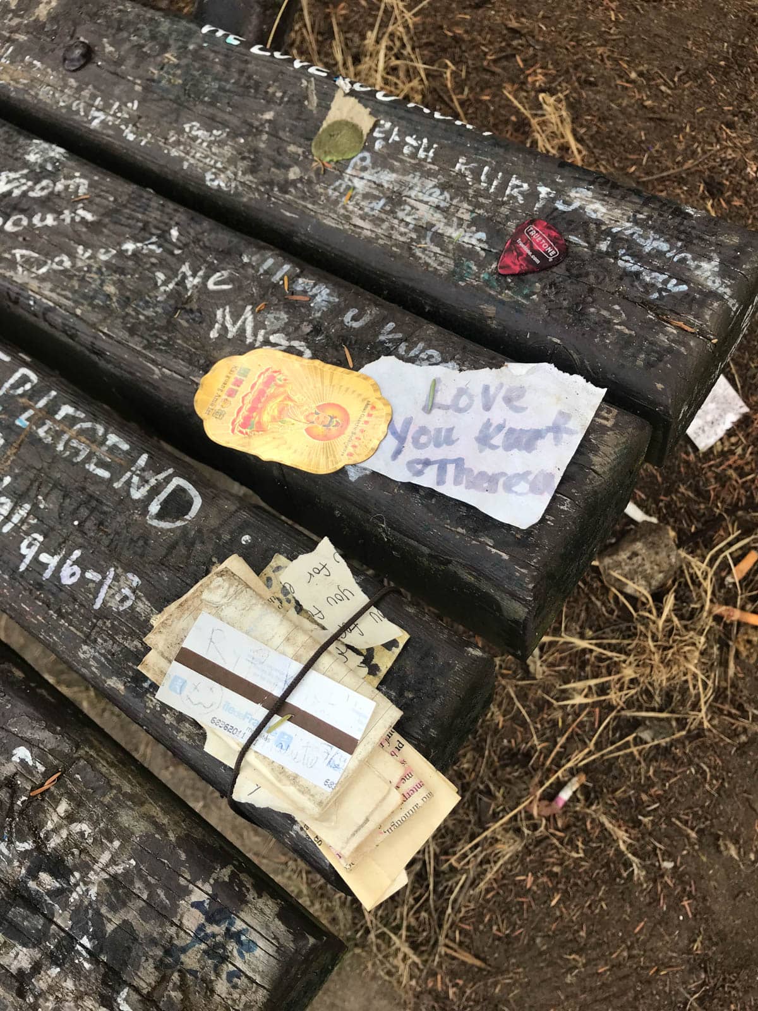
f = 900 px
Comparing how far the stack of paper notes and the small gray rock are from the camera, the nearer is the stack of paper notes.
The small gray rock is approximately 4.7cm in width.
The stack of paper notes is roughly 8.0cm across.
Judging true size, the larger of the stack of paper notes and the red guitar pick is the stack of paper notes.
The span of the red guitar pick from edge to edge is 2.1cm.
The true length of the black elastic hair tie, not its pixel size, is 9.6cm.
